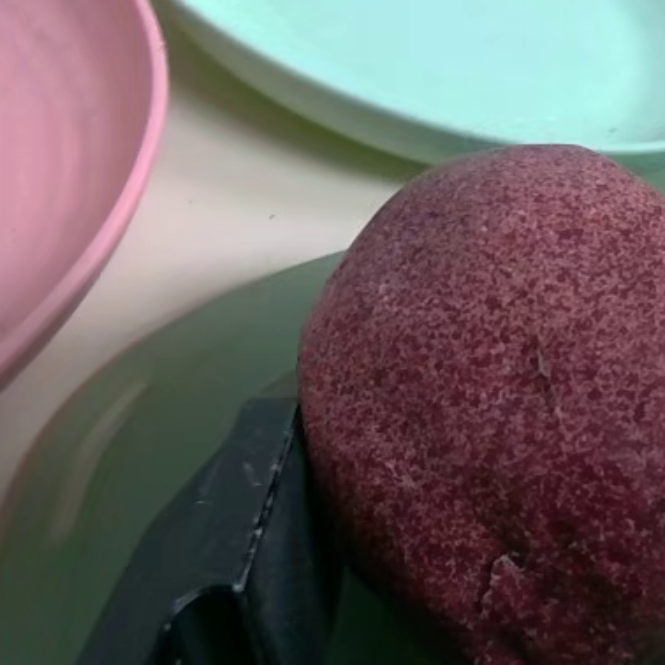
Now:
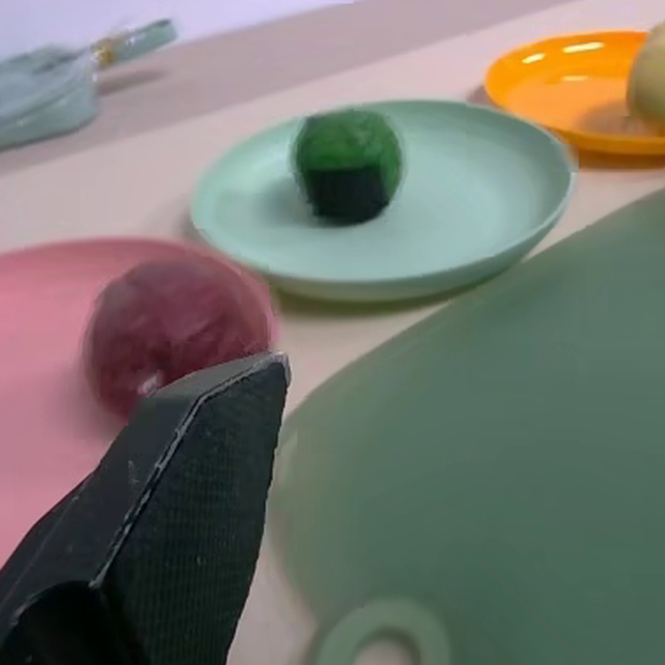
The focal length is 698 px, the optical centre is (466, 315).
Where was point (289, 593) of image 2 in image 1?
out of view
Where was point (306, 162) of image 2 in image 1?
out of view
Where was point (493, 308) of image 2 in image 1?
hidden
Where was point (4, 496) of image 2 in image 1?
out of view
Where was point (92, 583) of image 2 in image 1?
on the gripper
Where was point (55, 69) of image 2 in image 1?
out of view
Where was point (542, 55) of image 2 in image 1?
out of view
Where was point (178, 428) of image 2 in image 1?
on the gripper
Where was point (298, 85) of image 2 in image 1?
out of view
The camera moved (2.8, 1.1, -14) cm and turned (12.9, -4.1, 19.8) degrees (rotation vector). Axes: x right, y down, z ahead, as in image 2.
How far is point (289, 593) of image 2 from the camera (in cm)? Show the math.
Match in image 1: out of view, so can't triangulate
Depth by eye: about 19.7 cm
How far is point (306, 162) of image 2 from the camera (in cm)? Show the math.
Match in image 1: out of view, so can't triangulate
Depth by eye: about 34.3 cm
